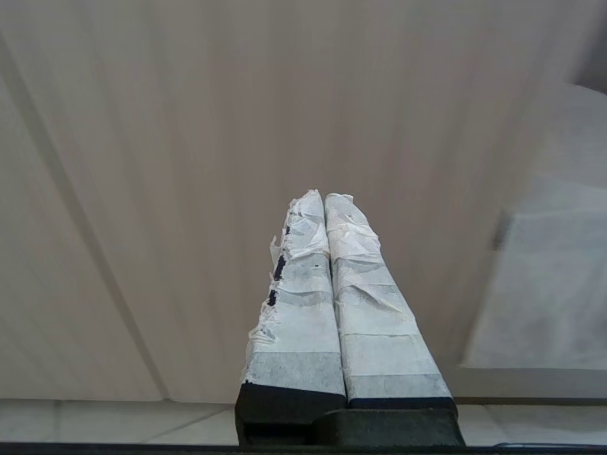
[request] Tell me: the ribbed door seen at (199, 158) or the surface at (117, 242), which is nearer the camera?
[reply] The ribbed door seen at (199, 158) is closer.
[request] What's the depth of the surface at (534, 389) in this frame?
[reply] About 683 mm.
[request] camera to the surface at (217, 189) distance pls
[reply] About 368 mm from the camera.
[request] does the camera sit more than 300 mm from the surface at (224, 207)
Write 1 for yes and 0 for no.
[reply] 1
